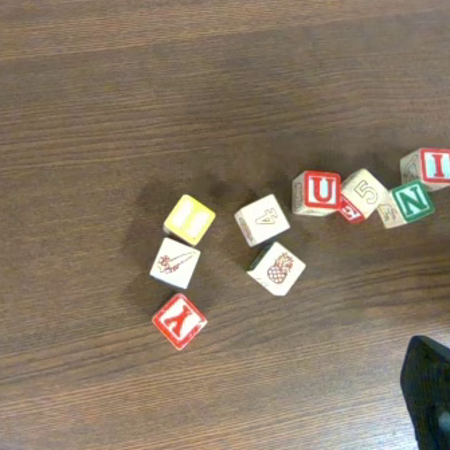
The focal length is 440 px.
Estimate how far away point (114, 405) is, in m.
0.335
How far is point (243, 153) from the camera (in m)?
0.386
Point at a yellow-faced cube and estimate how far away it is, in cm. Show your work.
Location: (188, 220)
Edges: (179, 236), (200, 203)
Size in pixels = √((200 - 179)² + (236 - 203)²) = 39 px
Real size ≈ 3.0 cm
Depth = focal length × real size / size in pixels = 440 × 3.0 / 39 = 33.8 cm
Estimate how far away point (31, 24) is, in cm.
39.4
